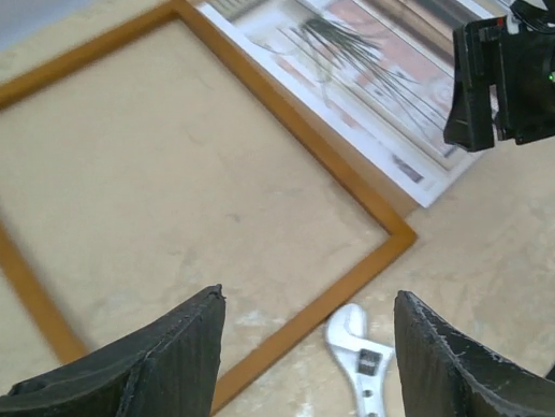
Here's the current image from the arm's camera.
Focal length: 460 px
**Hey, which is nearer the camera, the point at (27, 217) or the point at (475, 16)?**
The point at (27, 217)

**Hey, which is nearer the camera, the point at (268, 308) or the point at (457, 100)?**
The point at (457, 100)

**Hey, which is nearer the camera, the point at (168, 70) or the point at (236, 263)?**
The point at (236, 263)

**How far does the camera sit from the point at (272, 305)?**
457 millimeters

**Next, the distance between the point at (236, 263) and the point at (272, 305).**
57 millimeters

